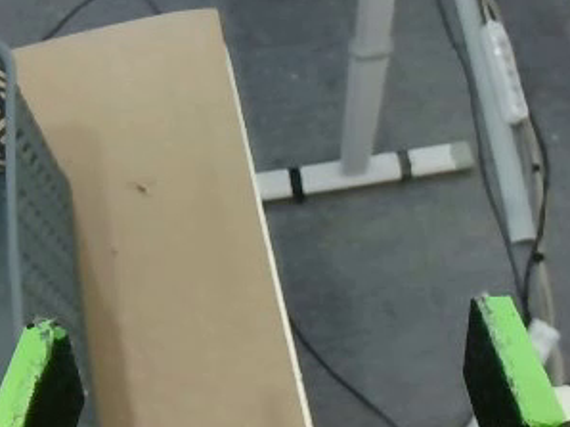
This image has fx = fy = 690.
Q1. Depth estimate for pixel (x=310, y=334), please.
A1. Roughly 129.5 centimetres

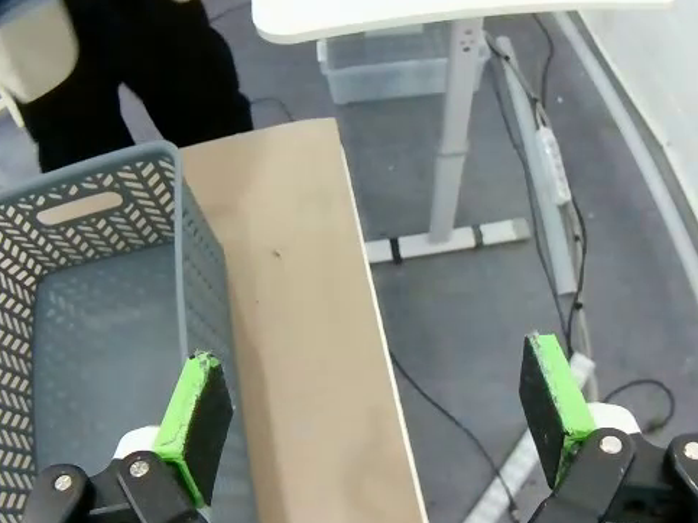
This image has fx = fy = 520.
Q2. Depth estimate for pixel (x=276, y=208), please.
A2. Roughly 47.3 centimetres

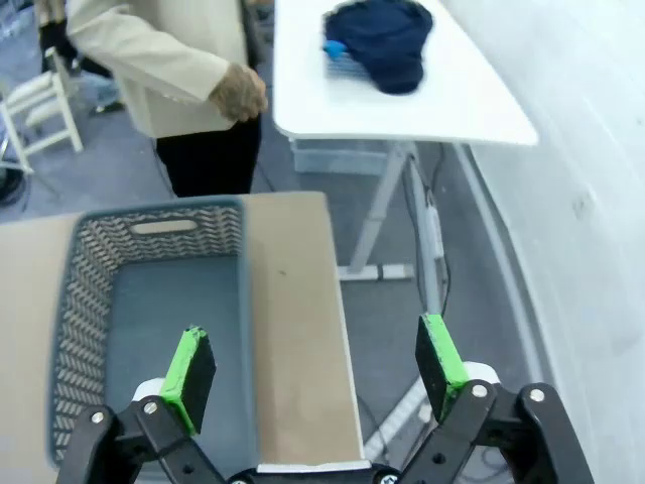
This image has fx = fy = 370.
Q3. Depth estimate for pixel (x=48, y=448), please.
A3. Roughly 24.8 centimetres

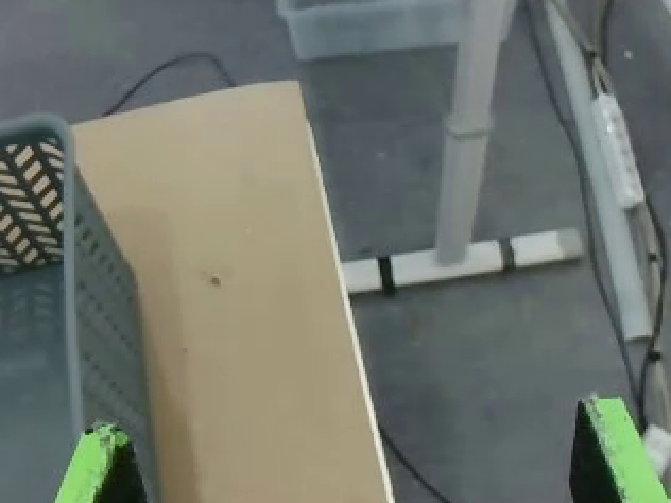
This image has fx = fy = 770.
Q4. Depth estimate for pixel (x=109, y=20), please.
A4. Roughly 177.5 centimetres

